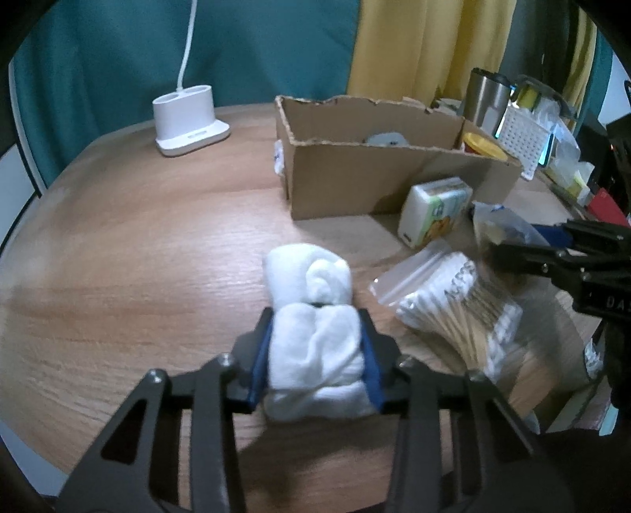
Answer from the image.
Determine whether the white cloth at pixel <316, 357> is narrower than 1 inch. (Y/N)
N
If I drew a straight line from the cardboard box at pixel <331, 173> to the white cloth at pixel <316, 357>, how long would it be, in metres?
It's about 0.118 metres.
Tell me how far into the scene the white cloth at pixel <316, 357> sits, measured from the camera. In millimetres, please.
I'd say 88 millimetres.
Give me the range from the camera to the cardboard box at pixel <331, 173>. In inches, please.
Roughly 6.2 inches.
